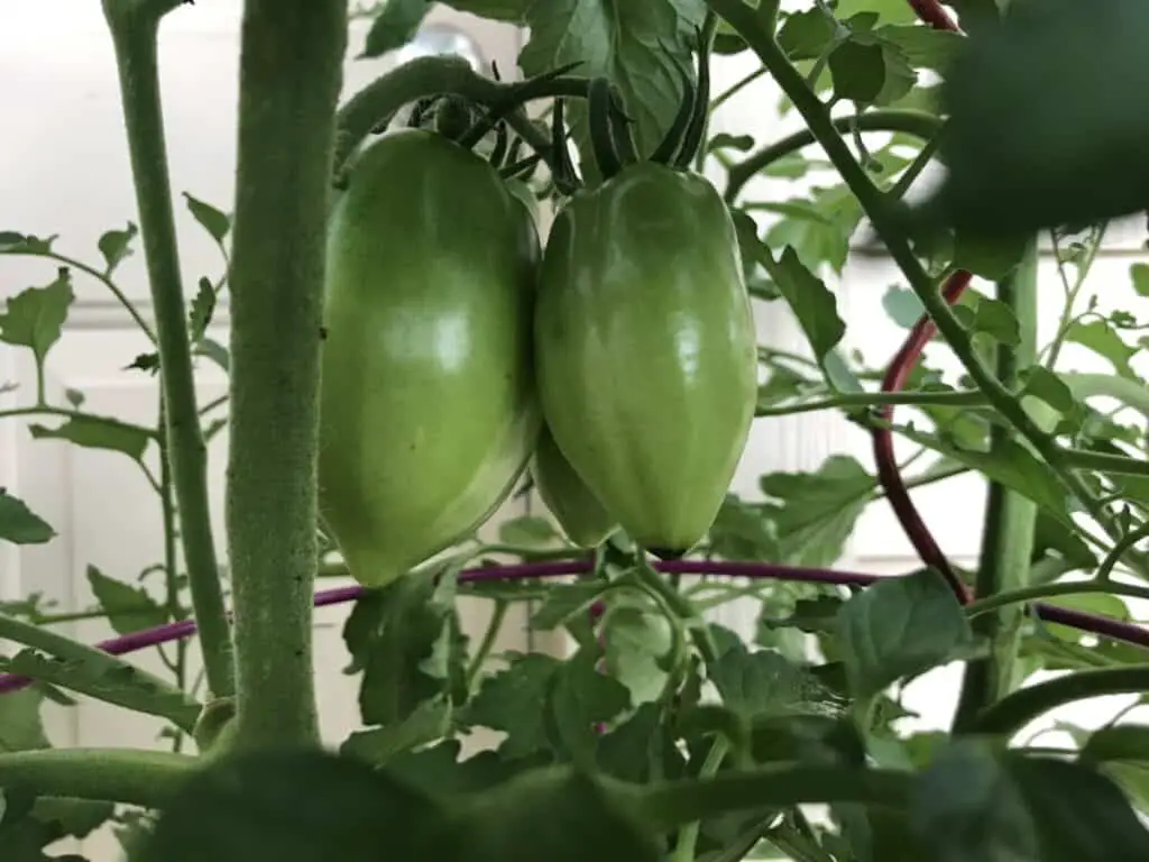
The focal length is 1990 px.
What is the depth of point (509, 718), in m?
0.442
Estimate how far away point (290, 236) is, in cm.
31.9
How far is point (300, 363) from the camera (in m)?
0.325
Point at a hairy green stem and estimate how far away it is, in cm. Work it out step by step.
Pixel: (1005, 514)
Edge pixels: (961, 731), (1033, 241)
Apparent span = √((1033 - 961)² + (731 - 241)²) = 495 px
True span ≈ 12.8 cm
Depth = focal length · true span / apparent span = 1990 · 12.8 / 495 = 51.5 cm
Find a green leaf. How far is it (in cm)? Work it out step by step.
Pixel: (1004, 469)
Edge pixels: (897, 425), (1066, 501)
Apparent span = √((1066 - 897)² + (501 - 425)²) = 185 px
True span ≈ 4.1 cm
Depth = focal length · true span / apparent span = 1990 · 4.1 / 185 = 44.1 cm
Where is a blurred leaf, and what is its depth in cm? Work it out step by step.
Pixel: (901, 631)
Edge pixels: (845, 661), (957, 602)
Apparent span = √((957 - 845)² + (661 - 602)²) = 127 px
True span ≈ 2.2 cm
Depth = focal length · true span / apparent span = 1990 · 2.2 / 127 = 34.5 cm
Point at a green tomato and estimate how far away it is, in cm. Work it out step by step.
Pixel: (423, 352)
Edge pixels: (402, 574), (440, 136)
Apparent span = √((440 - 402)² + (574 - 136)²) = 440 px
True span ≈ 8.1 cm
Depth = focal length · true span / apparent span = 1990 · 8.1 / 440 = 36.6 cm
